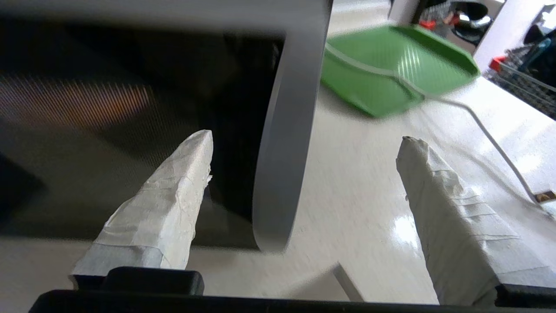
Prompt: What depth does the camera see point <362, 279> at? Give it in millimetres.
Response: 328

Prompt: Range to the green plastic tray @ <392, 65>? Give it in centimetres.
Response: 66.6

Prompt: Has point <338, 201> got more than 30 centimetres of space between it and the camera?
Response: yes

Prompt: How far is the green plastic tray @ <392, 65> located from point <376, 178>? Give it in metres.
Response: 0.366

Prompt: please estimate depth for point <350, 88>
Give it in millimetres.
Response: 590

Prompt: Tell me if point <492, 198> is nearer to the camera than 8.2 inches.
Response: no

